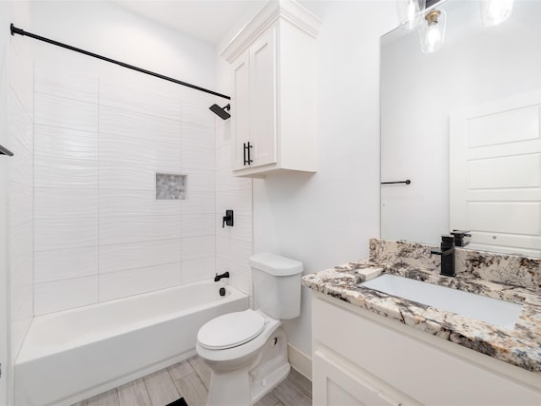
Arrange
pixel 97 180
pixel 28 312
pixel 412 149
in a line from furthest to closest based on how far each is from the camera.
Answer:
pixel 97 180 → pixel 28 312 → pixel 412 149

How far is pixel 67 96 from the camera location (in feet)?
6.34

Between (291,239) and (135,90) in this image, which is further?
(135,90)

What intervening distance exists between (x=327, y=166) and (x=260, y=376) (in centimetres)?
142

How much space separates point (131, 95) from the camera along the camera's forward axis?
2196 millimetres

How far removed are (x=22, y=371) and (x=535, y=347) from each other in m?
2.12

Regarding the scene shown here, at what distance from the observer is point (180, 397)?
149 cm

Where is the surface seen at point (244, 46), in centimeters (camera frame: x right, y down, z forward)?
(-17, -107, 164)

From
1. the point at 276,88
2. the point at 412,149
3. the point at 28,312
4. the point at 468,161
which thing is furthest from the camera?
the point at 28,312

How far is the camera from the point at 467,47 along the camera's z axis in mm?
970

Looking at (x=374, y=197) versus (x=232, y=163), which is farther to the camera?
(x=232, y=163)

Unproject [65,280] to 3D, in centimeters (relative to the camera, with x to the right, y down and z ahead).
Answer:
(-156, 60, 192)

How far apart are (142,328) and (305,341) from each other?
1.12m

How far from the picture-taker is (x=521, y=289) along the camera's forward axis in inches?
30.7

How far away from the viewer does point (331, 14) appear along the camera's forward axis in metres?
1.47

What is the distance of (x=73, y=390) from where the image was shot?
4.79 feet

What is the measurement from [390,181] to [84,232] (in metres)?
2.27

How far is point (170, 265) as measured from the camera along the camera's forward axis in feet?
7.75

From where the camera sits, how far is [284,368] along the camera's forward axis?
1.67 meters

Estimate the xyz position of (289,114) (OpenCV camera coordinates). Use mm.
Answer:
(122, -540, 1460)

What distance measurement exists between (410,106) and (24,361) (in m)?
2.40

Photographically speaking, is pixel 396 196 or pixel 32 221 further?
pixel 32 221

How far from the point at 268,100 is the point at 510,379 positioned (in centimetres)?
149
